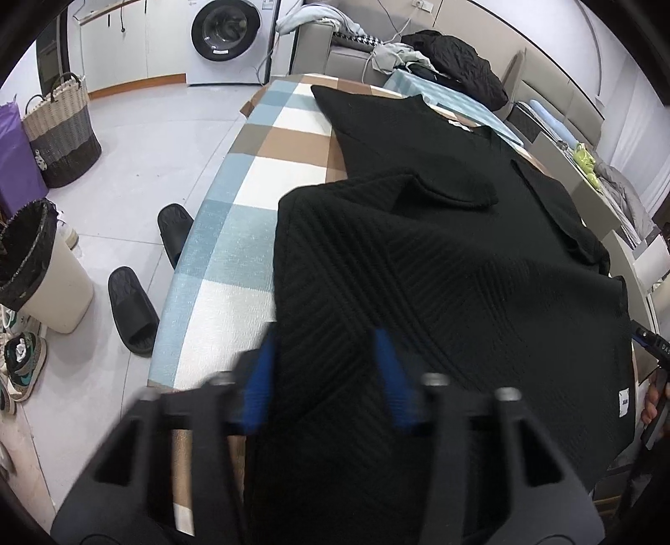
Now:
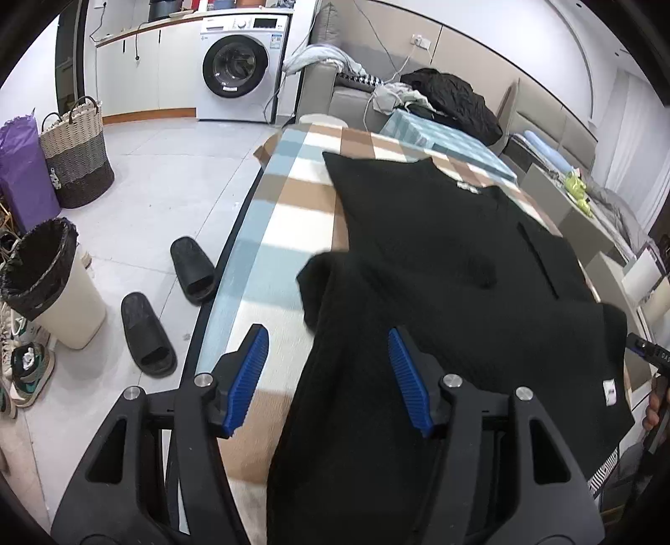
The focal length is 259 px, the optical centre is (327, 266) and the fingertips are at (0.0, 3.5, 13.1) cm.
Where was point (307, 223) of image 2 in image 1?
[292, 176]
